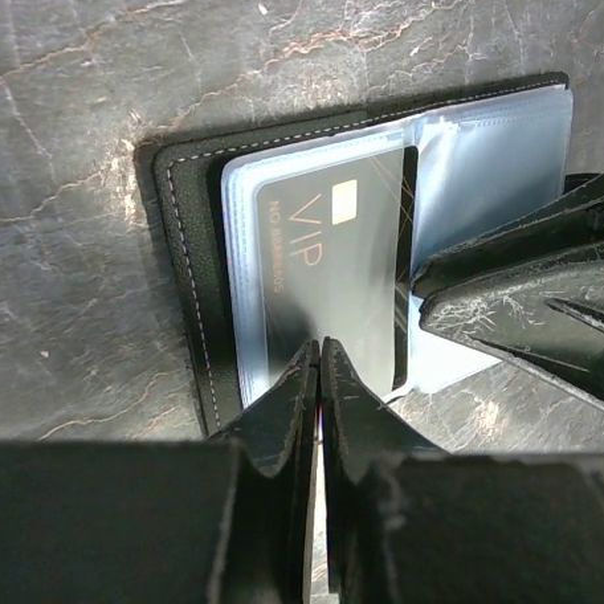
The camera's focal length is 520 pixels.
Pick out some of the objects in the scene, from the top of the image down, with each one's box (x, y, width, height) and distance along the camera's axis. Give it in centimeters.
- black leather card holder: [152, 73, 415, 361]; 11.6 cm
- black VIP card: [257, 148, 159, 247]; 14.2 cm

